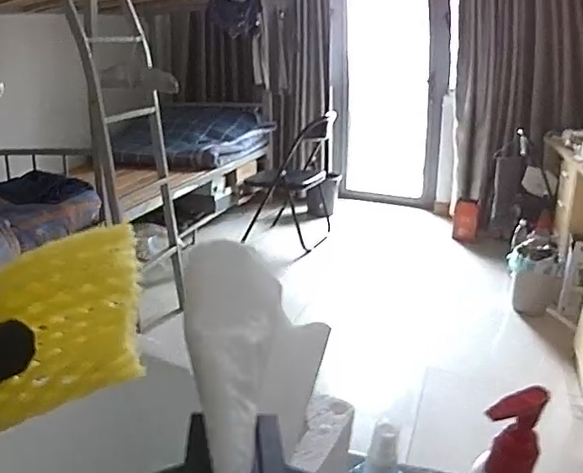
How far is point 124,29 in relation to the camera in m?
3.199

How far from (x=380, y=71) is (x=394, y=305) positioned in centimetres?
200.5

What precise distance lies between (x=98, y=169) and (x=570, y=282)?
7.091 ft

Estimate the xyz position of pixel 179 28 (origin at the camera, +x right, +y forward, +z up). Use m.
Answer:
(-0.852, 3.860, 1.693)

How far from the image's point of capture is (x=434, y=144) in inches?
145.42

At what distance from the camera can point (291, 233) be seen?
10.591ft

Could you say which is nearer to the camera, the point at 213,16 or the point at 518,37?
the point at 213,16

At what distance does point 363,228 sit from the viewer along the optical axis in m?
3.362

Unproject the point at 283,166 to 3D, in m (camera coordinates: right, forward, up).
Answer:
(-0.043, 3.219, 0.437)

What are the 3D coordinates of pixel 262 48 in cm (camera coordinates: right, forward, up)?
(-16.7, 332.7, 127.6)

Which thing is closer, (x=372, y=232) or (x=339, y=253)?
(x=339, y=253)

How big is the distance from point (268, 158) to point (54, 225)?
2.254 m

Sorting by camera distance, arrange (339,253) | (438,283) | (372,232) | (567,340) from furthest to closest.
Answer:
(372,232)
(339,253)
(438,283)
(567,340)

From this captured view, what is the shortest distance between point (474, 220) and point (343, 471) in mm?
3165

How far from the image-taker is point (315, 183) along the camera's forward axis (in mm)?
3037

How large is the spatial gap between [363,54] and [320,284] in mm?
1979

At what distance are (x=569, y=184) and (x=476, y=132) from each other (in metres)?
1.118

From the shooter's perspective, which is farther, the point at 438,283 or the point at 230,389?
the point at 438,283

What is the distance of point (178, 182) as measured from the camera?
272.7 centimetres

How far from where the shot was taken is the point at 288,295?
8.039ft

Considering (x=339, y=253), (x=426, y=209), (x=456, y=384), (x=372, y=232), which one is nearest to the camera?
(x=456, y=384)

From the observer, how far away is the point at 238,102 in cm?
388.5

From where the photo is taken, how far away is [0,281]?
16.0 centimetres
